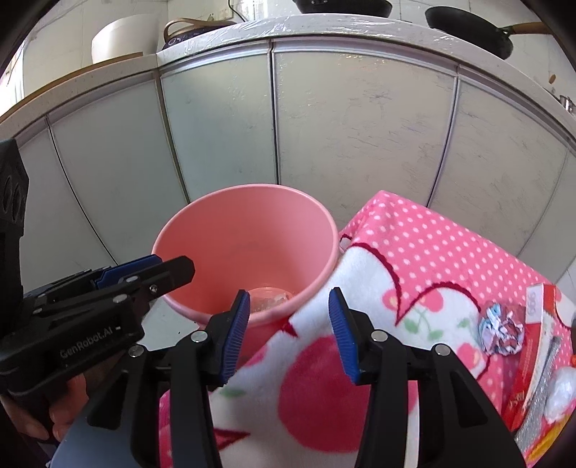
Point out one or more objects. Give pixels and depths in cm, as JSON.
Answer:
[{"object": "pink blanket", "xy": [431, 252], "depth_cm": 21.9}]

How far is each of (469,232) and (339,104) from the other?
13.57 inches

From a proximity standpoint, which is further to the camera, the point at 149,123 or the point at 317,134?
the point at 149,123

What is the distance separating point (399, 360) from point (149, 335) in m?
0.794

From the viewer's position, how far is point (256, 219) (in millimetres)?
353

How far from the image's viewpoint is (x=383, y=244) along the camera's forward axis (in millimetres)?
227

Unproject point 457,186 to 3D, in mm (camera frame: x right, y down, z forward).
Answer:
(389, -117, 394)

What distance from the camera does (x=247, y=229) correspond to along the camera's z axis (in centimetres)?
36.4

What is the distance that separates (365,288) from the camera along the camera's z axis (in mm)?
192

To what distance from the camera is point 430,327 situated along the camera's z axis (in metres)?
0.158

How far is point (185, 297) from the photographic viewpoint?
260mm

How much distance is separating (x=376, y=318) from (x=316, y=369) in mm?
67

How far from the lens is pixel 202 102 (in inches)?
18.85

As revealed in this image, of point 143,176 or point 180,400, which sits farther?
point 143,176

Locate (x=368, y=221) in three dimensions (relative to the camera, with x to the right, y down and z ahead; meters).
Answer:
(0.095, -0.018, 0.254)

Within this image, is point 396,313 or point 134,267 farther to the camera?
point 396,313

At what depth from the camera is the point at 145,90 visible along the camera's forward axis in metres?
0.429

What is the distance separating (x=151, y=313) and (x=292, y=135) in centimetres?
73.9
